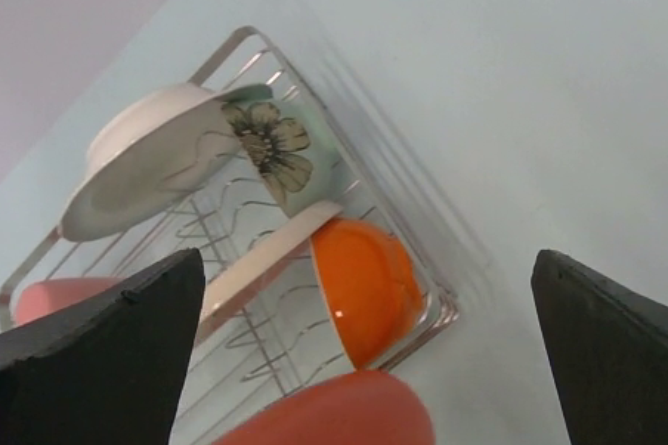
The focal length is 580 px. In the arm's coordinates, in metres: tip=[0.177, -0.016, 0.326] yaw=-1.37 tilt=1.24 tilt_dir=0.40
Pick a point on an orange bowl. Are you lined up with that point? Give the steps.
Orange bowl: at (362, 263)
Where the gripper would land if lowered straight down: (600, 336)
Offset right in the picture ≈ -0.119 m
Offset up in the picture ≈ 0.044 m
Picture right, in the arm's axes = (cos(yaw), sin(yaw)) = (cos(-1.37), sin(-1.37)) = (0.199, -0.980)
Picture up, in the arm's axes = (-sin(yaw), cos(yaw)) = (0.980, 0.199)
Move = offset right · picture right + offset up · picture up = -0.119 · (0.199, -0.980) + 0.044 · (0.980, 0.199) = (0.019, 0.125) m
Goal = tip + move = (0.177, -0.016) + (0.019, 0.125) = (0.196, 0.109) m
Distance to move = √(0.019² + 0.125²) = 0.126 m
Lined up (within 0.02 m)? 0.126 ≥ 0.02, so no
